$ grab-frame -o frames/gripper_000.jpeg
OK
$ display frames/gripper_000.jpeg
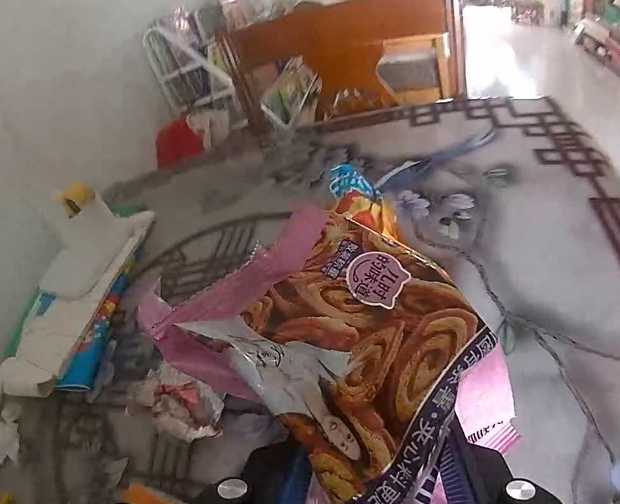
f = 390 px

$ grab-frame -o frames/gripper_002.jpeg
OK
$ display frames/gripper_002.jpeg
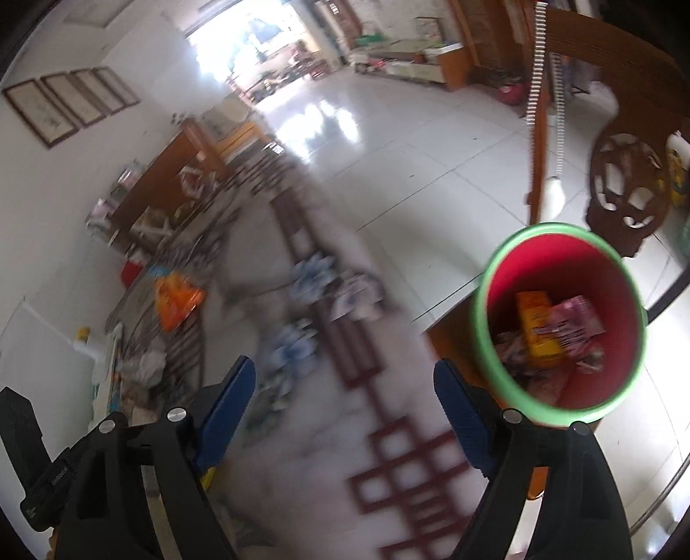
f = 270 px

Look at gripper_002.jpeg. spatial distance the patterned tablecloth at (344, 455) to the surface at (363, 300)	0.15 meters
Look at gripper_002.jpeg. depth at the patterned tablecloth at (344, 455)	0.19 meters
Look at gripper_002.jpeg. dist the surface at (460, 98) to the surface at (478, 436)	2.39 meters
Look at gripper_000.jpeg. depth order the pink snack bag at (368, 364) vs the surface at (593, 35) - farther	The surface at (593, 35)
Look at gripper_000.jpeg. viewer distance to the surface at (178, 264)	0.47 meters
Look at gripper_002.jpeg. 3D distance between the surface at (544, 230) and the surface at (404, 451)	0.31 meters
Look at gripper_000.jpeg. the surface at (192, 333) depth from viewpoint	0.11 meters
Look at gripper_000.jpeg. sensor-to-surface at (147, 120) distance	0.97 meters
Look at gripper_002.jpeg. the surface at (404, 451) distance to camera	0.18 meters
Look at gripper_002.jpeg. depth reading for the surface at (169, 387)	0.35 meters
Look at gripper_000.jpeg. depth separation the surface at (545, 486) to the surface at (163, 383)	0.09 meters
